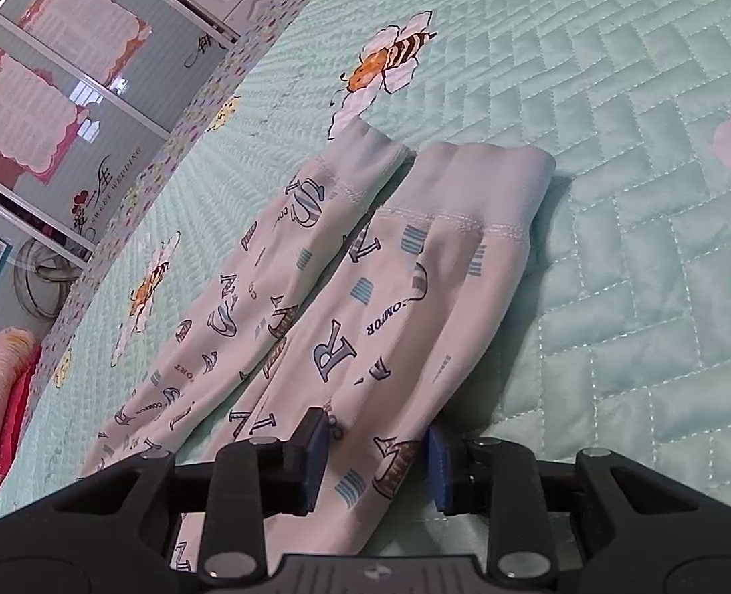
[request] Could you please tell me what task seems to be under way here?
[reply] The gripper seems to be handling or getting ready to fold a piece of clothing laid on a bed.
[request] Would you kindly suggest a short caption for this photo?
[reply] Gripper over letter-print pants
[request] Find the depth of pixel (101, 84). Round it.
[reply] Looks like 80 inches.
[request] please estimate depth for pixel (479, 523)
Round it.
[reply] Estimated at 5 inches.
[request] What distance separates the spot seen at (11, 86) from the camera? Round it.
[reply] 71 inches.
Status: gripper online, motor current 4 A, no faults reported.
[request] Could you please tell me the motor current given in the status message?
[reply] The motor current is given as 4 A.
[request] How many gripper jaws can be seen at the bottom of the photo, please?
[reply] Two gripper jaws can be seen.
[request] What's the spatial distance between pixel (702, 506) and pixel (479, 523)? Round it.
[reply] Just about 3 inches.
